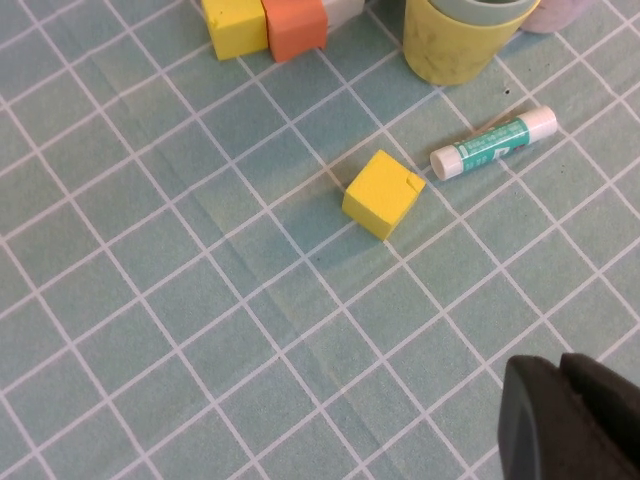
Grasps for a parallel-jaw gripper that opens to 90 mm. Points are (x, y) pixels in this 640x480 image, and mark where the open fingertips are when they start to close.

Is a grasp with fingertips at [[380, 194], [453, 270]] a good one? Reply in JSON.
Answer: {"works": false, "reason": "finger_hits_object"}

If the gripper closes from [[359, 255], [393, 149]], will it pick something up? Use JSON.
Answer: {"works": true}

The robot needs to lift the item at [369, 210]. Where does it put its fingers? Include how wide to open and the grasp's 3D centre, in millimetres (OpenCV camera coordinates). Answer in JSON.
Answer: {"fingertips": [[343, 175], [416, 229]], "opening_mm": 57, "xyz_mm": [36, -28, 382]}

